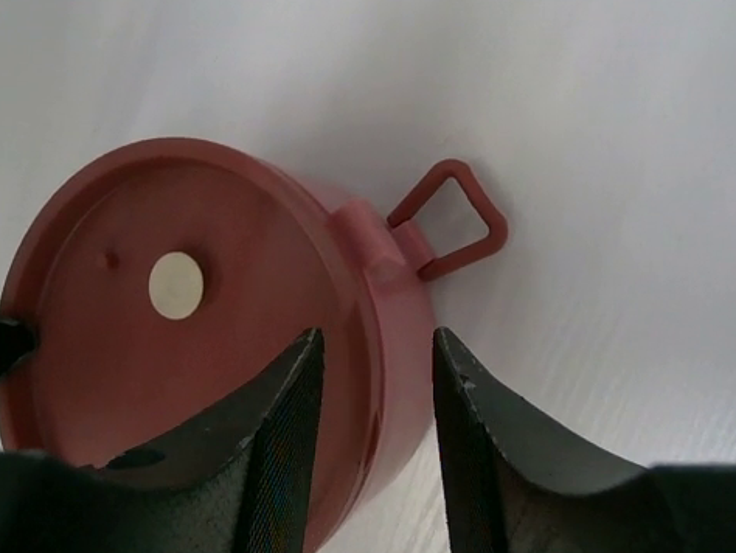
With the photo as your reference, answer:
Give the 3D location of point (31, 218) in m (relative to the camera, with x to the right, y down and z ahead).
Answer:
(-0.166, -0.029, 0.304)

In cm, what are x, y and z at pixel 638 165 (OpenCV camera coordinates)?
(9.4, -3.8, 20.5)

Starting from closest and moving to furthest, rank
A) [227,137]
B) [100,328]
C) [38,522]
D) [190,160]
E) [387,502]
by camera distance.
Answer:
[38,522] → [190,160] → [100,328] → [387,502] → [227,137]

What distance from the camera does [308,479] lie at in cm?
12.1

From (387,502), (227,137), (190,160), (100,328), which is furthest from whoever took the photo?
(227,137)

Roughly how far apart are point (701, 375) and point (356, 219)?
0.12 meters

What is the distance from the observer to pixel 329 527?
175 millimetres

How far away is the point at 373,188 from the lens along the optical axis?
0.24 meters

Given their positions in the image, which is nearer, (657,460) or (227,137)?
(657,460)

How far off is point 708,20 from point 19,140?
1.022ft

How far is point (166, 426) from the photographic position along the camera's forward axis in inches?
7.87

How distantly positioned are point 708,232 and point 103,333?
206 mm

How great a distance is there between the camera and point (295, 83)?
0.25 m

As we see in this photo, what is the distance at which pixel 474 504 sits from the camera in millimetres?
81

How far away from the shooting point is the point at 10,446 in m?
0.21

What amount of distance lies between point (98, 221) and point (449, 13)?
150 mm

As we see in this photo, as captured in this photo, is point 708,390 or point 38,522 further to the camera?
point 708,390

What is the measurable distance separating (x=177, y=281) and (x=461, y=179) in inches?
4.16

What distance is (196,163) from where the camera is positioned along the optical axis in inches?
7.45

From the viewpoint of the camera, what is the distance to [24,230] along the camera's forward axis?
12.01 inches

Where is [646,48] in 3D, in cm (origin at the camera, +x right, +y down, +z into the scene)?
(9.7, -7.9, 20.5)

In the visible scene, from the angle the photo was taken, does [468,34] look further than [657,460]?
Yes

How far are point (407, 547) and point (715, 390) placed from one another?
0.407 feet
